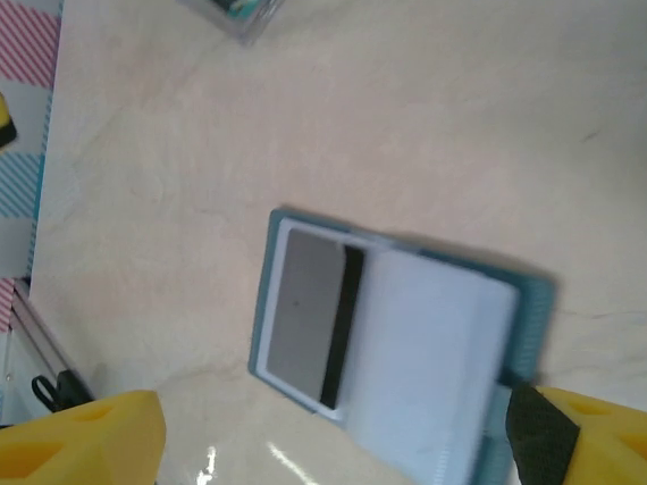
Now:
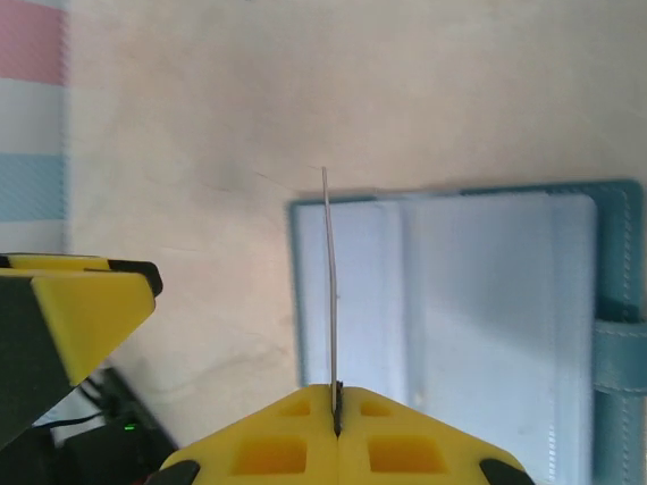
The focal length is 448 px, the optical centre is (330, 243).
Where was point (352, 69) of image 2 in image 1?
[332, 123]
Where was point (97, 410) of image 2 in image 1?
[50, 413]
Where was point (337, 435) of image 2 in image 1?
on the gripper
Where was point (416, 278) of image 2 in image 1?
[371, 309]
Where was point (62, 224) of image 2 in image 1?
[33, 223]
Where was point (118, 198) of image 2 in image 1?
[97, 206]
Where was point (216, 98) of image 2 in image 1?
[206, 127]
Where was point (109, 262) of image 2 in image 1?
moved
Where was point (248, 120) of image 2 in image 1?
[234, 153]
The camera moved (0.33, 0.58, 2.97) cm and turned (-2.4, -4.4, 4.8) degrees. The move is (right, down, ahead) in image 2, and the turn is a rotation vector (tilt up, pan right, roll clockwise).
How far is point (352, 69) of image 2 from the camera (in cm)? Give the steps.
Same point in image 1: (332, 123)
Lens distortion: small
Without the rotation = (332, 123) rotated by (2.4, 4.4, -4.8) degrees = (356, 101)
Disparity in y = 101 - 69 = 32 px
Pixels from centre = 101 - 243 = -142 px
Depth = (focal length * move down - pixels from centre * move ahead) / disparity = (448 * 0.58 - (-142) * 2.97) / 32 = (259.84 - (-421.74)) / 32 = 681.58 / 32 = 21.3 cm
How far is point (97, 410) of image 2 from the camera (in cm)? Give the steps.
Same point in image 1: (50, 413)
Lens distortion: small
Without the rotation = (50, 413) rotated by (2.4, 4.4, -4.8) degrees = (113, 405)
Disparity in x = 113 - 97 = 16 px
Pixels from centre = 113 - 330 = -217 px
Depth = (focal length * move right - pixels from centre * move ahead) / disparity = (448 * 0.33 - (-217) * 2.97) / 16 = (147.84 - (-644.49)) / 16 = 792.33 / 16 = 49.5 cm
